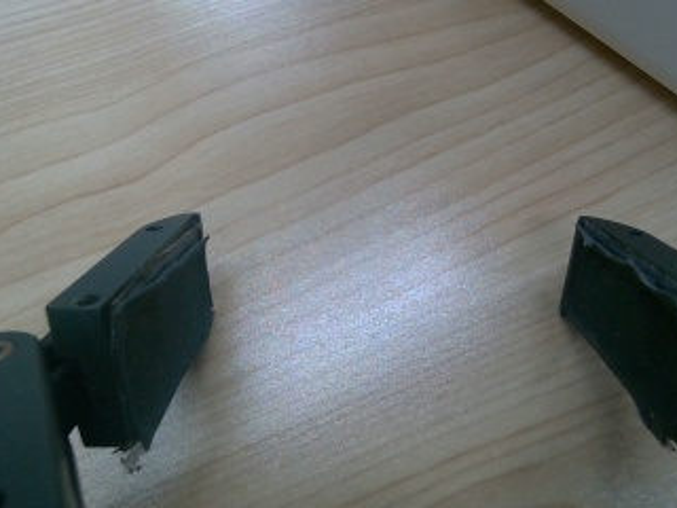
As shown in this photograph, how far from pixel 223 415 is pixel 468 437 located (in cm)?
5.9

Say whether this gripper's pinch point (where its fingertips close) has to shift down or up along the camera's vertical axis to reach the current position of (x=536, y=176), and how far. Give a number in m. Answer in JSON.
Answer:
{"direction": "up", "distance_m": 0.030}

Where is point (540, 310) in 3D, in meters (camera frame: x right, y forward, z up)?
(0.055, 0.121, -0.015)

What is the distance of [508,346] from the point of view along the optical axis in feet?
0.387

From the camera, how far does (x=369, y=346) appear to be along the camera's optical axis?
0.118 meters

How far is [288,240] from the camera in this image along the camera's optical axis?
0.428 feet

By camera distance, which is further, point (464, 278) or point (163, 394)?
point (464, 278)

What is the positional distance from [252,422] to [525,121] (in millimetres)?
123

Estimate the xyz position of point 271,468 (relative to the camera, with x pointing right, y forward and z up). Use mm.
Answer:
(-15, 106, -50)

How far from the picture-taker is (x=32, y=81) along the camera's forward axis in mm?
155

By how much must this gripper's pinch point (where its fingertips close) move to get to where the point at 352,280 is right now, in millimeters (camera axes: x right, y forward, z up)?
(-11, 14, -1)

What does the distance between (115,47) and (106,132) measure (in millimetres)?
37

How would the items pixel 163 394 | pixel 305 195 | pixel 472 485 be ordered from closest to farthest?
pixel 163 394, pixel 472 485, pixel 305 195

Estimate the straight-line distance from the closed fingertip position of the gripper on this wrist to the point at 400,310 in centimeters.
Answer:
1.3

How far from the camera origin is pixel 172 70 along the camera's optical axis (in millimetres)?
156

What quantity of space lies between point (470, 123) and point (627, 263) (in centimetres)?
8.1

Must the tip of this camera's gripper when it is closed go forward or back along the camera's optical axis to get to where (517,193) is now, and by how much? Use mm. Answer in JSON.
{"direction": "forward", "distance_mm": 25}

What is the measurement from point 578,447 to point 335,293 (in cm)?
7.1

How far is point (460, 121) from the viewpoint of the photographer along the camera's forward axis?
14.8cm

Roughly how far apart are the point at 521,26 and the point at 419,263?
105mm

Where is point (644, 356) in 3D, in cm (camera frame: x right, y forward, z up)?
(5.3, 7.7, -1.8)

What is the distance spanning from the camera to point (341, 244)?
0.427 ft

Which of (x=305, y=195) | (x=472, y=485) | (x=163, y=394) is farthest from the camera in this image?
(x=305, y=195)

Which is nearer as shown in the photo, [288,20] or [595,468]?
[595,468]

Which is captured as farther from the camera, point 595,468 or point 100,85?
point 100,85

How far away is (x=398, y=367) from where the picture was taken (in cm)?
11.6

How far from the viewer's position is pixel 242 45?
16.1 cm
